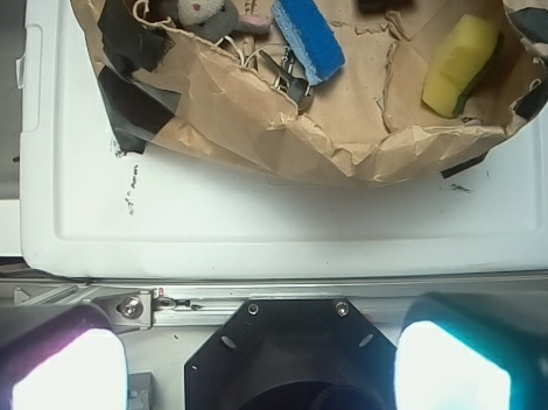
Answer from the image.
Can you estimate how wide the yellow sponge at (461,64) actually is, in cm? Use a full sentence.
Edge to edge, the yellow sponge at (461,64) spans 3.5cm.
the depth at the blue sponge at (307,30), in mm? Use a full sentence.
The camera is separated from the blue sponge at (307,30) by 261mm.
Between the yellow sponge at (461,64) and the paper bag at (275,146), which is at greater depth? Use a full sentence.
Checking the yellow sponge at (461,64) against the paper bag at (275,146), the farther from the camera turns out to be the yellow sponge.
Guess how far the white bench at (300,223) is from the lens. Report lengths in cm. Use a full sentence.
The range from the camera to the white bench at (300,223) is 27.9cm.
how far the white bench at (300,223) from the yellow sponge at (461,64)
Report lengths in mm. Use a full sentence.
In the real scene, the white bench at (300,223) and the yellow sponge at (461,64) are separated by 149mm, point to point.
